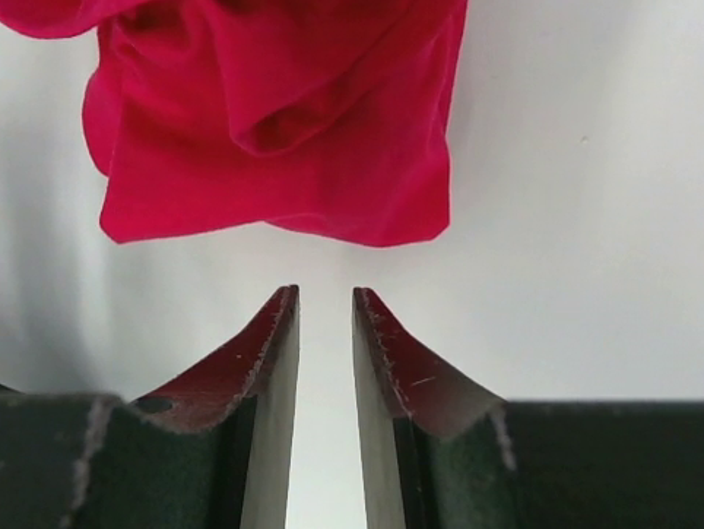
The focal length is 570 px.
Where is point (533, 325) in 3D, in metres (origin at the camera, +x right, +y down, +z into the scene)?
(0.072, 0.024, 0.231)

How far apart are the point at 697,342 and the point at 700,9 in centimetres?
12.0

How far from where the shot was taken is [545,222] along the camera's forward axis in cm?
21.7

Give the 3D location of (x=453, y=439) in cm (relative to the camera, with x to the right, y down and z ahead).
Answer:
(0.8, 1.3, 4.5)

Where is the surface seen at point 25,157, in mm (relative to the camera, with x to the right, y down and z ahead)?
(-145, -47, 244)

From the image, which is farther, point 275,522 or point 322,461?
point 322,461

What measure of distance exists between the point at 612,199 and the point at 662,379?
0.252 ft

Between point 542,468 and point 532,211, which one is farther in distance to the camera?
point 532,211

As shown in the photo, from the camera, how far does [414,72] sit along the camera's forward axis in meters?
0.166

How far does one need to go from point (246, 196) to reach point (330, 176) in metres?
0.029

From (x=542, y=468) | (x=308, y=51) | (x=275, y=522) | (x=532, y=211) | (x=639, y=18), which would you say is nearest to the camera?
(x=542, y=468)

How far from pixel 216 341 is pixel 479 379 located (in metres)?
0.117

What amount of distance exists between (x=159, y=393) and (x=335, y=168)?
11.4 cm

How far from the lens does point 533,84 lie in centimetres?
20.1

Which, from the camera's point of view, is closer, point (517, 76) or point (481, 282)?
point (517, 76)

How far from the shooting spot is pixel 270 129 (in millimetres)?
161

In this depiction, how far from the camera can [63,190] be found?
24.7cm

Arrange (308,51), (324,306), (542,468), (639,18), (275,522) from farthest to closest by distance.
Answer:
(324,306)
(639,18)
(308,51)
(275,522)
(542,468)

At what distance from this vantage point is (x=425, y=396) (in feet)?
0.265

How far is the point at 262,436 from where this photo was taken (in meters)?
0.076

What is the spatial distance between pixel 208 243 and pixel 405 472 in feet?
0.674

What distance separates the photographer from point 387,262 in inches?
9.17

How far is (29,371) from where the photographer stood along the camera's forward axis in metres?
0.286
